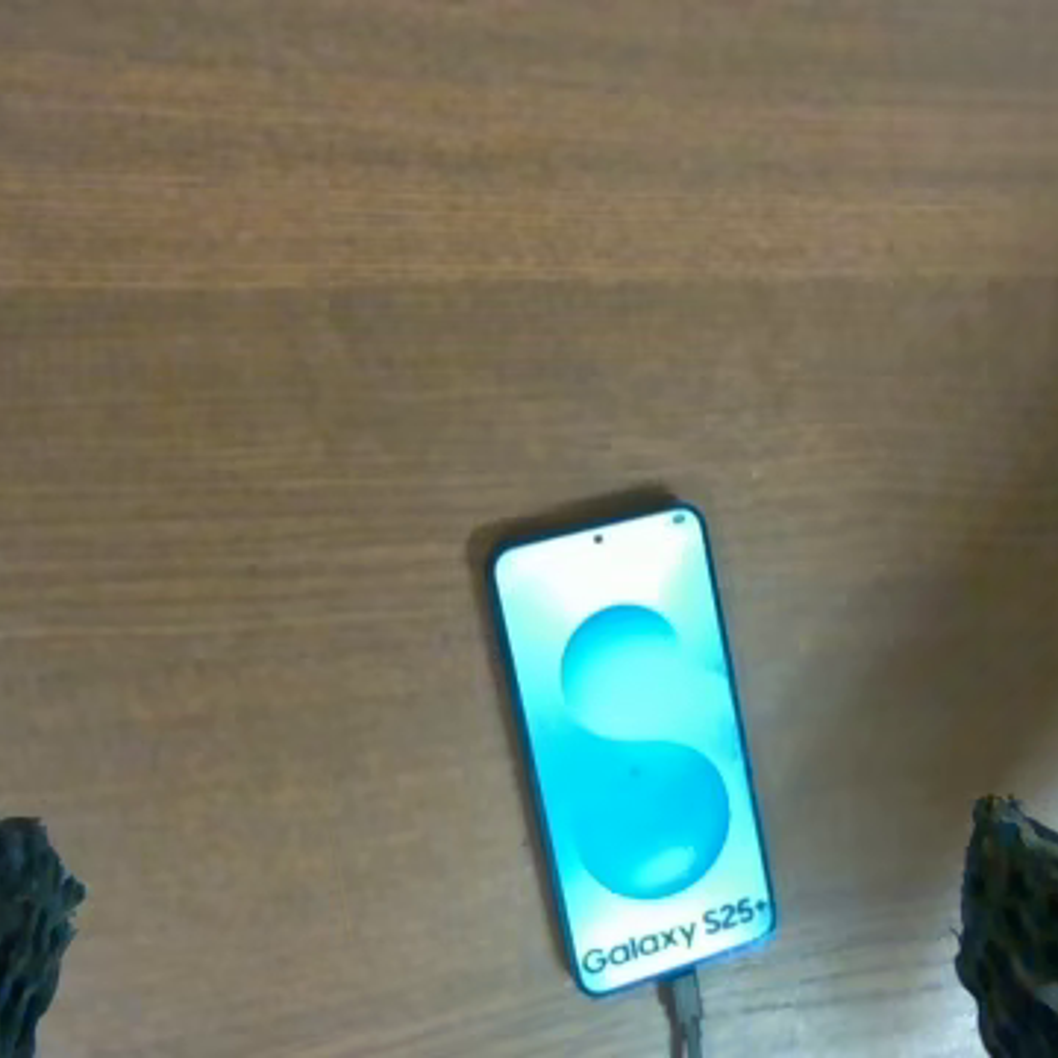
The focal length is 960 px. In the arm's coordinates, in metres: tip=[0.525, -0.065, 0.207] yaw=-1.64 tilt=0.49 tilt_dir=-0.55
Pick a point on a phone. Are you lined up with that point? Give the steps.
Phone: pixel (606, 589)
Going straight down, the gripper lands at: (351, 622)
Gap right in the picture ≈ 0.081 m
Gap up in the picture ≈ 0.010 m
Picture right, in the arm's axes = (cos(yaw), sin(yaw)) = (cos(-1.64), sin(-1.64)) = (-0.069, -0.998)
Picture up, in the arm's axes = (-sin(yaw), cos(yaw)) = (0.998, -0.069)
Move = gap right × picture right + gap up × picture up = 0.081 × (-0.069, -0.998) + 0.010 × (0.998, -0.069) = (0.004, -0.082) m
New position = tip + move = (0.525, -0.065) + (0.004, -0.082) = (0.529, -0.147) m
Length of the move = √(0.004² + (-0.082)²) = 0.082 m
Lined up (within 0.02 m)? 0.082 ≥ 0.02, so no
